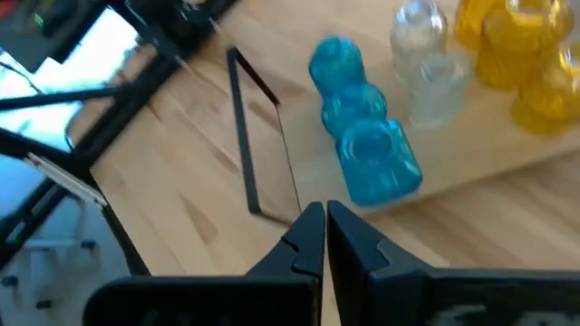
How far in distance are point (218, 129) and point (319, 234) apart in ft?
1.613

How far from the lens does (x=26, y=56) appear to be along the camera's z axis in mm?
787

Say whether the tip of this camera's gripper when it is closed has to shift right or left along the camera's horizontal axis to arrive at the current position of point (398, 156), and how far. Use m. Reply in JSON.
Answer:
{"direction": "right", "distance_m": 0.077}

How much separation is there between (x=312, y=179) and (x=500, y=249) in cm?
23.0

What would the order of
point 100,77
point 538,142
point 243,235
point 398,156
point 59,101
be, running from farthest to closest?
point 100,77 → point 59,101 → point 243,235 → point 538,142 → point 398,156

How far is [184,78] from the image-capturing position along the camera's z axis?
62.4 centimetres

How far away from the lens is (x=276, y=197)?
1.478 ft

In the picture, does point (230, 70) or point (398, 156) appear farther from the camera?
point (230, 70)

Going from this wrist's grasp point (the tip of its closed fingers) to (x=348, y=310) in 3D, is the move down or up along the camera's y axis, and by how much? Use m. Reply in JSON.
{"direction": "down", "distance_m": 0.019}

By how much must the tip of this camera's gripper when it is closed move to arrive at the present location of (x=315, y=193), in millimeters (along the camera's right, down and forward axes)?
(16, 20, 273)

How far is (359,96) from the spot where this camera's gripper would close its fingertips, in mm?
224

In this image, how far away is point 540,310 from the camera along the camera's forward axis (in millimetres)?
36

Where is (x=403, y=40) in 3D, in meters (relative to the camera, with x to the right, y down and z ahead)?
(0.119, -0.135, 0.323)

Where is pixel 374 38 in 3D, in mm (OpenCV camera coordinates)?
(131, -207, 487)

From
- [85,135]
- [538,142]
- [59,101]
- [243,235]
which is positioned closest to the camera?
[538,142]

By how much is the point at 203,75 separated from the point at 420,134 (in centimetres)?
44.5

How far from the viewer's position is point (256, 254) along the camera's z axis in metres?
0.431

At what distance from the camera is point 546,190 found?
1.092ft

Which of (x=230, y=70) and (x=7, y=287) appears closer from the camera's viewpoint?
(x=230, y=70)

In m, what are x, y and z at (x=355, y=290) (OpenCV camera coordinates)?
(0.014, 0.029, 0.067)

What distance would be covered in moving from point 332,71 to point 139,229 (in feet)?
1.445

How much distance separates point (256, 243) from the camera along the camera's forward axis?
1.431ft

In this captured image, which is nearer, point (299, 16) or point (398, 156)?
point (398, 156)

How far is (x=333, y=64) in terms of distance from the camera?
319 millimetres

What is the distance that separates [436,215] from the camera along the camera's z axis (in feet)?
1.196

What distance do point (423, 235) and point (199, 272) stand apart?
32.9cm
